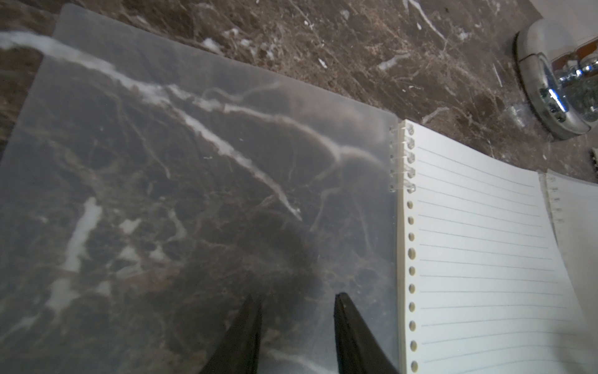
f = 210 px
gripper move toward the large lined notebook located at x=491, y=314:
right by 146 mm, down by 63 mm and forward by 37 mm
